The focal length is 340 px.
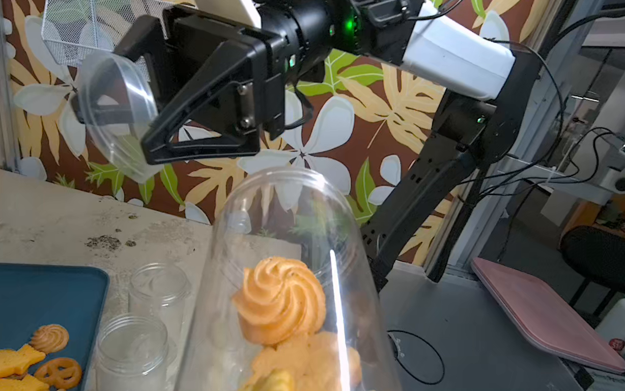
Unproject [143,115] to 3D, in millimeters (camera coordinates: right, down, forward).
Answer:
(-90, -39, 182)

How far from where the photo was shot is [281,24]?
255mm

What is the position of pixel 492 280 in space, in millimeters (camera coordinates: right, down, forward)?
(427, 194, 830)

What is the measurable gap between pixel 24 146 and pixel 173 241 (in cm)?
45.6

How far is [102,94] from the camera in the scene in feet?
0.59

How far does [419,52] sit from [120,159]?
0.29 metres

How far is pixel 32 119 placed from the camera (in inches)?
29.64

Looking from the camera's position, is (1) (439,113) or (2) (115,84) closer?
(2) (115,84)

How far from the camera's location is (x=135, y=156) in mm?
187

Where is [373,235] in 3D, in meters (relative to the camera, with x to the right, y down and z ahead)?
(0.085, 0.056, 0.488)

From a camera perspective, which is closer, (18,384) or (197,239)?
(18,384)

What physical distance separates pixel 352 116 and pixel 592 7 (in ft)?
1.37

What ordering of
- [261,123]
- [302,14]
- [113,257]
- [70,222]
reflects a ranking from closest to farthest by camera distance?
[261,123], [302,14], [113,257], [70,222]

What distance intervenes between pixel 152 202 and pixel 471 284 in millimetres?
802

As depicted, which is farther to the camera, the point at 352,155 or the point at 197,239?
the point at 352,155

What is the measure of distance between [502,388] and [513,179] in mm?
394

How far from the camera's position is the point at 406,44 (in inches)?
12.82

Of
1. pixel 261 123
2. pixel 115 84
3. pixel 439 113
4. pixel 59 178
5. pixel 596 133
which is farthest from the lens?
pixel 59 178

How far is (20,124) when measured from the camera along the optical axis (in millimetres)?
757

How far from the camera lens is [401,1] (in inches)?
12.10

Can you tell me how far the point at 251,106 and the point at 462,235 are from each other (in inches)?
29.55

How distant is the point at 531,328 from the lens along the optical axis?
0.68 meters

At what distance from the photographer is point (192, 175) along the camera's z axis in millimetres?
793
